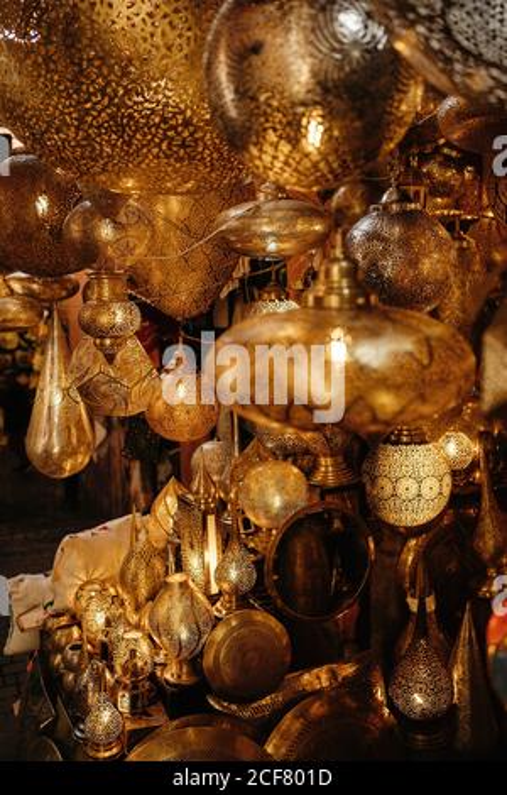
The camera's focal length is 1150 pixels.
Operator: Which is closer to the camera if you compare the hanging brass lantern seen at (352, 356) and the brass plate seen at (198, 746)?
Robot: The hanging brass lantern
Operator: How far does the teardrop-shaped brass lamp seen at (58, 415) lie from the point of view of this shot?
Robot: Roughly 299.5 cm
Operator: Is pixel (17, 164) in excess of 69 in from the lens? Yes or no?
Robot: Yes
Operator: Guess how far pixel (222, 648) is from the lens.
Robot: Roughly 343.0 cm
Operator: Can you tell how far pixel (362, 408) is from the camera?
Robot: Roughly 166.2 cm
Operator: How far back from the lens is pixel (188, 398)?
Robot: Roughly 291.7 cm
